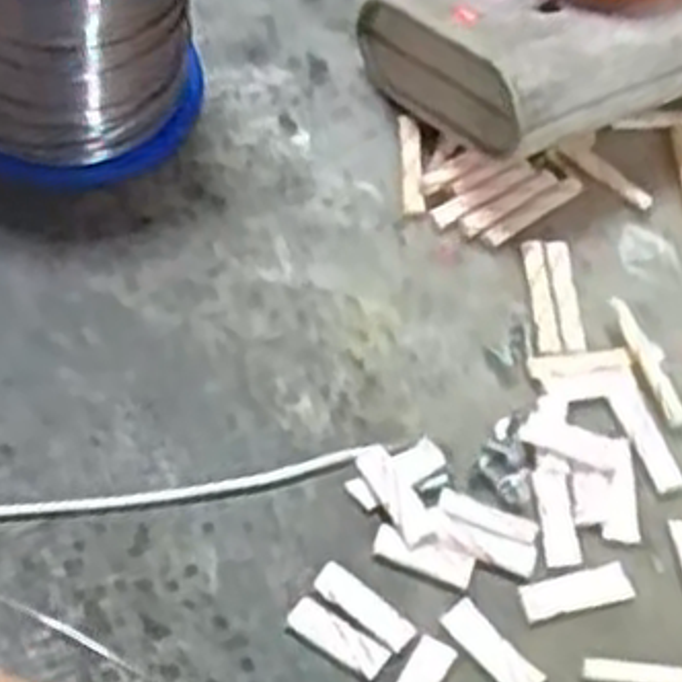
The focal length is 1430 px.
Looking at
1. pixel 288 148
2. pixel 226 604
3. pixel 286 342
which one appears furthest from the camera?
pixel 288 148

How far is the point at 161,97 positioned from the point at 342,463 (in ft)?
0.320

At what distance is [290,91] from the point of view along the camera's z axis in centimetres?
35.0

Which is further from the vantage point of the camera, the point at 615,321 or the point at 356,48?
the point at 356,48

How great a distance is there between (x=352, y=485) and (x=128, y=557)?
0.047 meters

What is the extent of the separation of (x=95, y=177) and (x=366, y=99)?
71 mm

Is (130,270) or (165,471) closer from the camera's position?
(165,471)

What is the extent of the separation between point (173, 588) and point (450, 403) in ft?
0.234

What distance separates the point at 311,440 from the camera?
0.292 metres

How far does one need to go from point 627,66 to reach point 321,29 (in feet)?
0.280

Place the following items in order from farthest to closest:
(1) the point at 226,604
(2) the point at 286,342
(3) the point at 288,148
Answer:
(3) the point at 288,148, (2) the point at 286,342, (1) the point at 226,604

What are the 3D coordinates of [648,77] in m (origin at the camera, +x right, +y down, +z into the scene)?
(0.068, -0.059, 0.321)

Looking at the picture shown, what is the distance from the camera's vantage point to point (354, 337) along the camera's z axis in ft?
1.017

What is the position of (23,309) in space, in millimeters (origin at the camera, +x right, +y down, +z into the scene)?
(-68, -7, 302)

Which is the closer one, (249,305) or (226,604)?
(226,604)

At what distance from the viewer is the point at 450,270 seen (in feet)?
1.063

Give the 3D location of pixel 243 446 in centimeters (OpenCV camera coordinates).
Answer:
(-2.0, 2.1, 28.8)

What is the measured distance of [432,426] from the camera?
0.297 meters

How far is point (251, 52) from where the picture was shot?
35.5cm

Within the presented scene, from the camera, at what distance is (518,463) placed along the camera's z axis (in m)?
0.292

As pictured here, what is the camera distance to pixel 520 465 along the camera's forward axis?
292 millimetres

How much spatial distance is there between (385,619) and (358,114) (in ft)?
0.440

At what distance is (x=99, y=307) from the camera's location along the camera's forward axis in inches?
12.04
